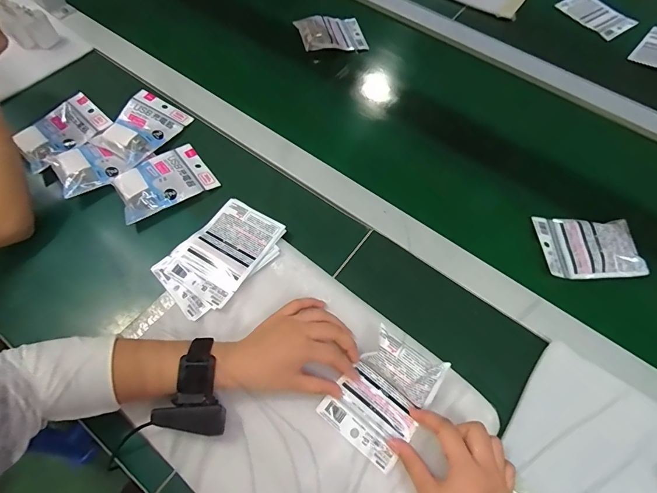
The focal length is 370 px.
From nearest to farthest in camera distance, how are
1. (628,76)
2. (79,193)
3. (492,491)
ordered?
(492,491) < (79,193) < (628,76)

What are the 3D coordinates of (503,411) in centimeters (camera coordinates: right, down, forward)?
(19.7, 18.6, 41.7)

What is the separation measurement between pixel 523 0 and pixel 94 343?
974 mm

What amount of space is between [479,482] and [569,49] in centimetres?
79.8

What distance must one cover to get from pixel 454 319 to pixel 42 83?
30.42 inches

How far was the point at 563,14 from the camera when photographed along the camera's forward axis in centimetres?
76.7

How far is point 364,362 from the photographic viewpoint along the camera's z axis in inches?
16.69

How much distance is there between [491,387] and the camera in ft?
1.415

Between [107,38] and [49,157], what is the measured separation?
28.5 centimetres

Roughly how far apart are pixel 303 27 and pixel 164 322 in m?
0.578

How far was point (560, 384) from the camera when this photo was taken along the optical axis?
1.400ft

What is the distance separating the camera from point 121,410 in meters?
0.386

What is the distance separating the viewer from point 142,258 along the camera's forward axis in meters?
0.532

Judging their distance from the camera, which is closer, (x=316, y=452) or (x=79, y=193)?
(x=316, y=452)

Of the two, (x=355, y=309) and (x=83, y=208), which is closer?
(x=355, y=309)

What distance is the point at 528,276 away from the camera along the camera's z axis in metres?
0.557

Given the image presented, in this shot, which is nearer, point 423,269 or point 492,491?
point 492,491

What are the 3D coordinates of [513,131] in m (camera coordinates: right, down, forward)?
(0.380, -0.236, 0.762)

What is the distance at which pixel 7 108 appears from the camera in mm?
621

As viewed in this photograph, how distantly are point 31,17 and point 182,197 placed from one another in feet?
1.470

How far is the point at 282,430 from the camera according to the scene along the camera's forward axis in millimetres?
407

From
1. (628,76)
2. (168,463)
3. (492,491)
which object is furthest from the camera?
(628,76)

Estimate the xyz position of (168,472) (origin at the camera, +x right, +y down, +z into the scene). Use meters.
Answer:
(-0.169, 0.238, 0.391)
